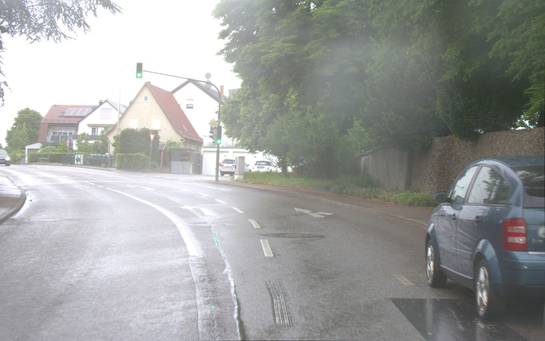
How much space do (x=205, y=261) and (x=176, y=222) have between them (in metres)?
7.49

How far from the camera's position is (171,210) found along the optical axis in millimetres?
26423

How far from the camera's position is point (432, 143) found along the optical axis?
33649 millimetres

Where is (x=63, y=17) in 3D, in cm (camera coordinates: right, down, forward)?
(-630, -450, 2957)

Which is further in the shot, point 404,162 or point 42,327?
point 404,162

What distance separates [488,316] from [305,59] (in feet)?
91.2

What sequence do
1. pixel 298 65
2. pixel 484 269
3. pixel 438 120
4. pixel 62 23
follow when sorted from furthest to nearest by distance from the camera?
pixel 298 65 > pixel 438 120 > pixel 62 23 > pixel 484 269

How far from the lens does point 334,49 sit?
35.5 m

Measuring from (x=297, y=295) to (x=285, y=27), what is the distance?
87.8ft

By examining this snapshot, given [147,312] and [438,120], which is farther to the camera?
[438,120]

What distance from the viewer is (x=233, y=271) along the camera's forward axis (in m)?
12.9

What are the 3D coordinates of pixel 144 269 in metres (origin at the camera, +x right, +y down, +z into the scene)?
(-1.69, 1.35, 12.97)

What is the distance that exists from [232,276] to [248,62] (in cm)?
2755

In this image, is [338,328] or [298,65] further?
[298,65]

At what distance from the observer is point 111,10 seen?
97.1 ft

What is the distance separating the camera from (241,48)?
4271 cm

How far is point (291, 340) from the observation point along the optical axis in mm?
8099

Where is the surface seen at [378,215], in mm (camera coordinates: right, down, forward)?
(2857, 1283, 25718)

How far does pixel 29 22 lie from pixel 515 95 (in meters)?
14.2

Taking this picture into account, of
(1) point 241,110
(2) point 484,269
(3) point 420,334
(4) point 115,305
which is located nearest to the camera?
(3) point 420,334

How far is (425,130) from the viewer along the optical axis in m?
33.7

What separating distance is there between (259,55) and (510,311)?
1169 inches

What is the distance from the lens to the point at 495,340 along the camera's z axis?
8785 mm
